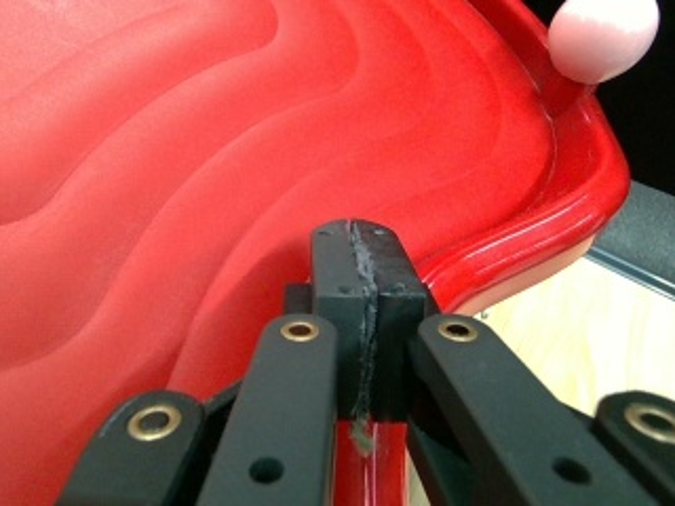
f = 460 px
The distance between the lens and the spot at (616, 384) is 451 mm.
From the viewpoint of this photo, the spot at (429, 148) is 192 mm away.
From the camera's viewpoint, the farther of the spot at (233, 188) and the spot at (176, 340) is the spot at (233, 188).
